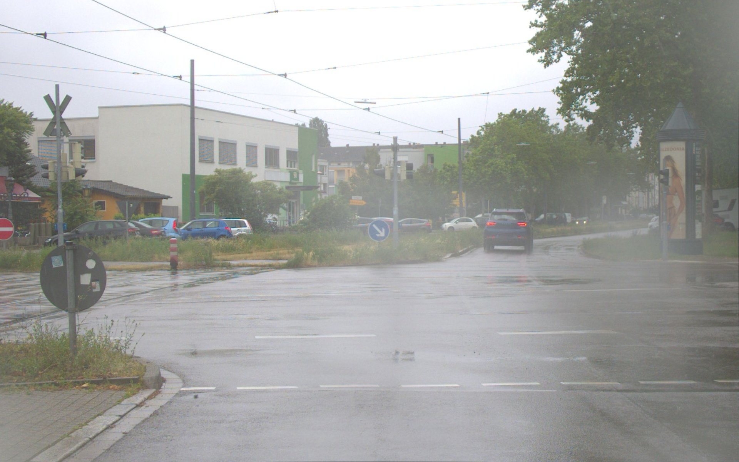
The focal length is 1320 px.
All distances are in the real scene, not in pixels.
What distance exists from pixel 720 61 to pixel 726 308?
102 ft

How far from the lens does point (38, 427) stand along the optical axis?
898 cm

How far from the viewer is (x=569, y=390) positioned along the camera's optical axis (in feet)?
35.8

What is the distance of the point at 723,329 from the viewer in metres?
16.6

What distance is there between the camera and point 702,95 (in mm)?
48627

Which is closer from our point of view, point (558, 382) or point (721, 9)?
point (558, 382)

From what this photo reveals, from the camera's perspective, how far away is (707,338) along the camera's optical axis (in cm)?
1551

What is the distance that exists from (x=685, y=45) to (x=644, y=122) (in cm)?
644

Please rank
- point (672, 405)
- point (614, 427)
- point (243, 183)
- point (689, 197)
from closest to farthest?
point (614, 427), point (672, 405), point (689, 197), point (243, 183)

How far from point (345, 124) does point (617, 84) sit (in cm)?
2220

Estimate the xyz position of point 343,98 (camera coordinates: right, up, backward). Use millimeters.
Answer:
(-649, 3472, -36014)

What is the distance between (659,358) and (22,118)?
2343 inches

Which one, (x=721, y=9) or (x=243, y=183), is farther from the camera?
(x=243, y=183)

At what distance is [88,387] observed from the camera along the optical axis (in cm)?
1074

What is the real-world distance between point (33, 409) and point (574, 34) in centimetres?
4281

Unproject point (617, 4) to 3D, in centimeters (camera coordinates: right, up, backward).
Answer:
(956, 841, -5030)

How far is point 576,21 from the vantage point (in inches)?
1980

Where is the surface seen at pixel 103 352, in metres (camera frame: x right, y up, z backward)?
(-2.35, -1.12, -11.77)

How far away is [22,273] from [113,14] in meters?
26.5

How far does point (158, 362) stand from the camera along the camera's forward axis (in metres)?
12.3

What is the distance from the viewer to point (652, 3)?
48769 mm

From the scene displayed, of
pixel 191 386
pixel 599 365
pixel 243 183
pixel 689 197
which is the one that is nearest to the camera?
pixel 191 386

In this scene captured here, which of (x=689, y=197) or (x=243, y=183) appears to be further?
(x=243, y=183)
